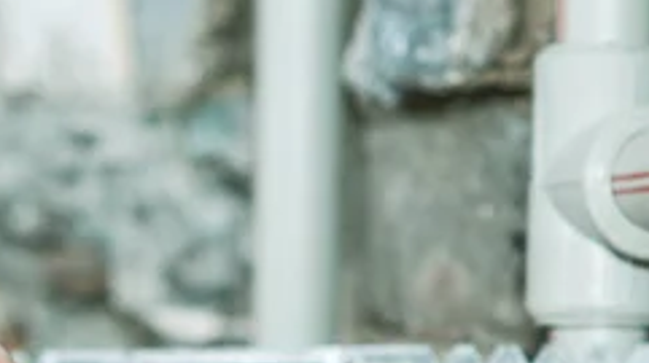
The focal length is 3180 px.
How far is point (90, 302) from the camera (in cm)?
94.8
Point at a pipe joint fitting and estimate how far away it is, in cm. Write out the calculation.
Pixel: (569, 232)
Edge pixels: (591, 326), (596, 47)
Apparent size = √((596 - 591)² + (326 - 47)²) = 279 px
Physical size ≈ 6.1 cm
Depth = focal length · physical size / apparent size = 3180 · 6.1 / 279 = 69.5 cm
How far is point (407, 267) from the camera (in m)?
0.84
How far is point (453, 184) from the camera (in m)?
0.82
